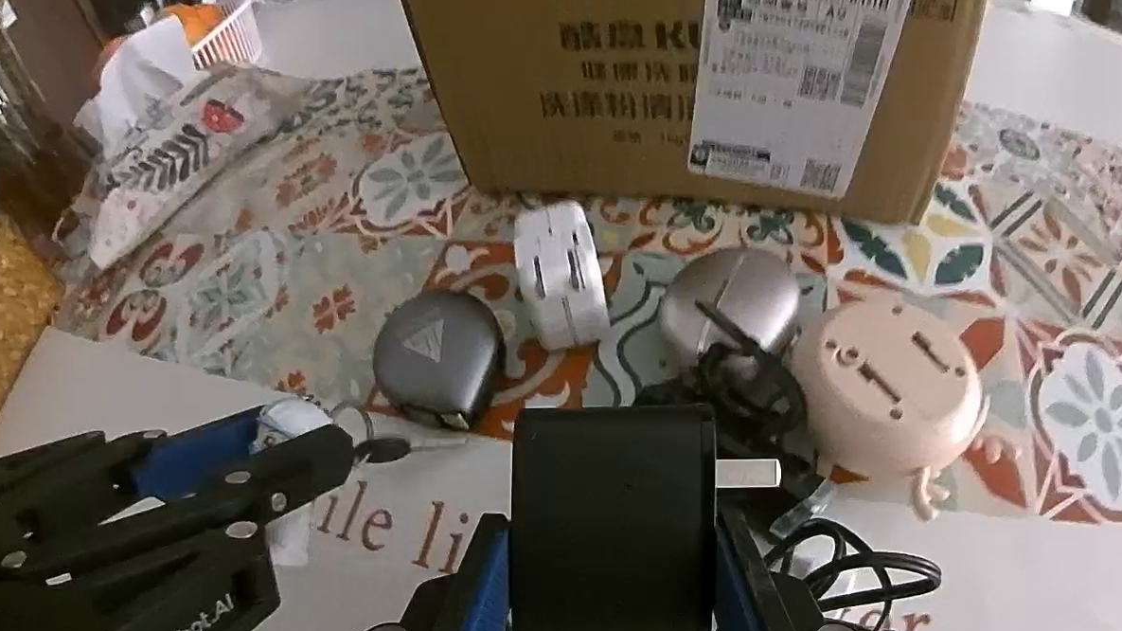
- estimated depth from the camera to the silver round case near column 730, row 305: 20.9 centimeters
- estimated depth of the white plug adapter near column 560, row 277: 20.5 centimeters
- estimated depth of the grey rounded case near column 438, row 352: 21.5 centimeters
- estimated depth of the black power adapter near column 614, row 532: 11.2 centimeters
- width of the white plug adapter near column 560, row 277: 3.1 centimeters
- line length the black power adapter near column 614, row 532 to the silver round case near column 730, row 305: 12.0 centimeters
